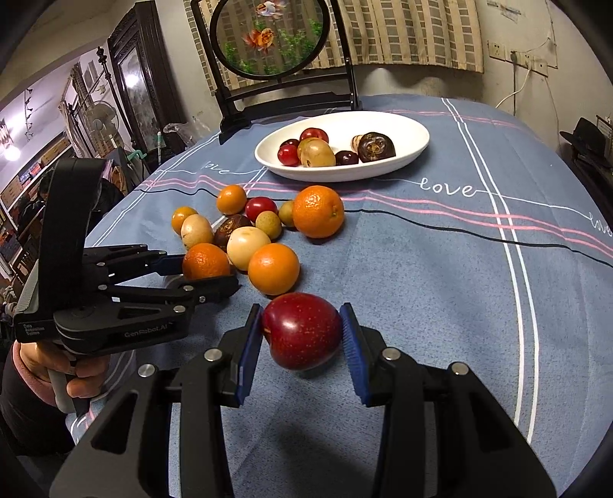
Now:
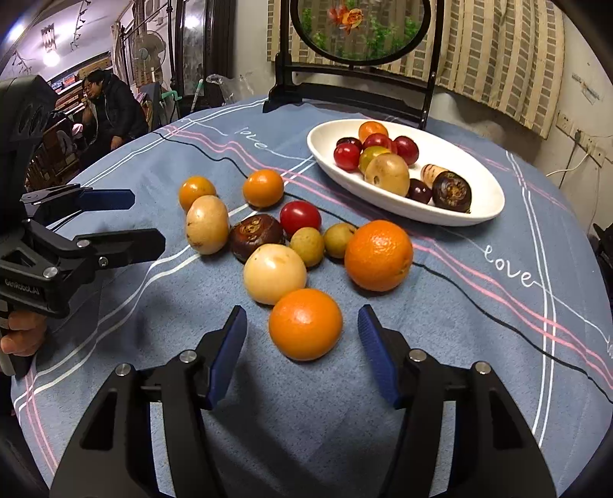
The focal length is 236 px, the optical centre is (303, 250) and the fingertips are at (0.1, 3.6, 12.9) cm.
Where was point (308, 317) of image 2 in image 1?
[271, 259]
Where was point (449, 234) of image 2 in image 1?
[383, 181]
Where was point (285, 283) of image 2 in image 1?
[253, 247]
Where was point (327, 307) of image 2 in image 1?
[283, 250]
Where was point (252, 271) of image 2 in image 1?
[230, 248]
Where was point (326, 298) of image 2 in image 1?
[280, 245]
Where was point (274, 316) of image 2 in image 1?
[249, 268]
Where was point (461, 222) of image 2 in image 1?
[388, 168]
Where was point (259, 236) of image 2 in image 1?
[233, 228]
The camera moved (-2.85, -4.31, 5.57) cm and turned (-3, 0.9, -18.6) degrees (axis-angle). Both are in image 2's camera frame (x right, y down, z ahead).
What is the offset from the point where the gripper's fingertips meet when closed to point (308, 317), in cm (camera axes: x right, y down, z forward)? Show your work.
Same point in image 1: (271, 259)
Lens distortion: small
Corrected for the turn = (271, 259) rotated by (3, -0.9, 18.6) degrees = (268, 236)
Shift in y = 236 - 317 = -81 px
Pixels from centre = 236 - 250 = -14 px
Depth = (focal length · move down - pixels from centre · move ahead) / shift = (236 · (-4.31) - (-14) · 5.57) / (-81) = (-1017.16 - (-77.98)) / (-81) = -939.18 / (-81) = 11.6 cm
Right of the camera = (x - centre x) · depth / focal length = (308 - 303) · 11.6 / 236 = 0.2 cm
Down from the camera = (y - centre y) · depth / focal length = (317 - 250) · 11.6 / 236 = 3.3 cm
From the fingertips = (right, down, depth) - fingertips = (0.2, 3.3, 11.6) - (0.1, 3.6, 12.9) = (0.1, -0.3, -1.3) cm
Would the fingertips close on that exact spot? yes
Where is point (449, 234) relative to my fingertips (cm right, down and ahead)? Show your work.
Same point in image 1: (383, 181)
Lens distortion: too large to triangulate
Depth by eye ≈ 19.4 cm
Right of the camera ≈ 13.9 cm
Down from the camera ≈ -1.5 cm
From the fingertips = (right, down, depth) - fingertips = (13.9, -1.5, 19.4) - (0.1, 3.6, 12.9) = (13.8, -5.1, 6.5) cm
Would the fingertips close on that exact spot? no
